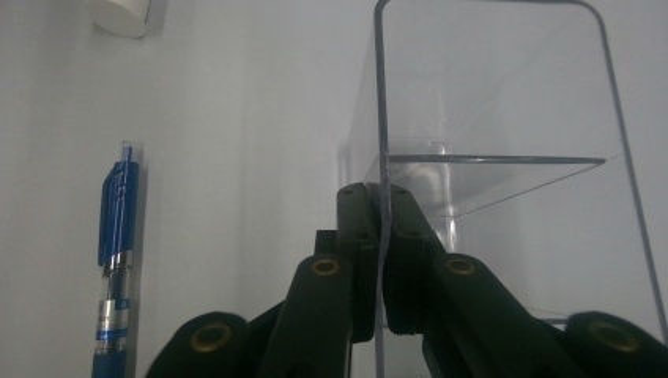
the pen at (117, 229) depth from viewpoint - 159 mm
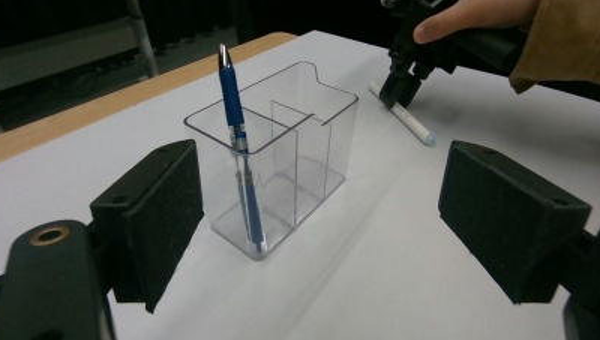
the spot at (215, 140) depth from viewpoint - 189 mm
